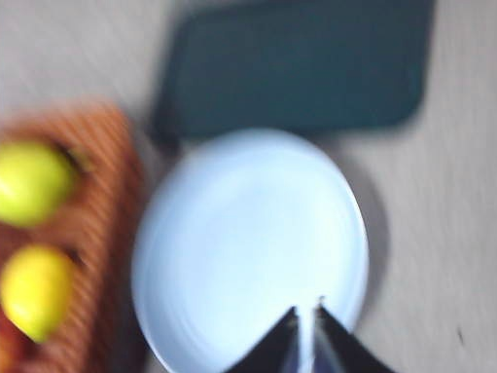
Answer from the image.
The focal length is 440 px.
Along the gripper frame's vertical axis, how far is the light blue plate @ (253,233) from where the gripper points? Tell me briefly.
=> Shift 5.6 centimetres down.
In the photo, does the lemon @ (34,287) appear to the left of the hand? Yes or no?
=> Yes
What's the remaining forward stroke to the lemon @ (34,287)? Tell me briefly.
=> Around 21.8 centimetres to go.
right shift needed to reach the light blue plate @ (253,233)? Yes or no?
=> No
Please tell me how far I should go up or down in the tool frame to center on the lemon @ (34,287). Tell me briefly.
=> It's 10.2 centimetres down in the gripper's frame.
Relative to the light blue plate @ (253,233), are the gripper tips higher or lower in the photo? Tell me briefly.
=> The gripper tips are lower in the photo.
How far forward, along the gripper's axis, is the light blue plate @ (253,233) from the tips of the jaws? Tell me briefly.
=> Still 22.3 centimetres.
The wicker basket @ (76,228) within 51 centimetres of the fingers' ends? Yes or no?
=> Yes
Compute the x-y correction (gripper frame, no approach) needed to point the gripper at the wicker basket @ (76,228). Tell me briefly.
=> It's 21.9 centimetres left and 7.6 centimetres down.
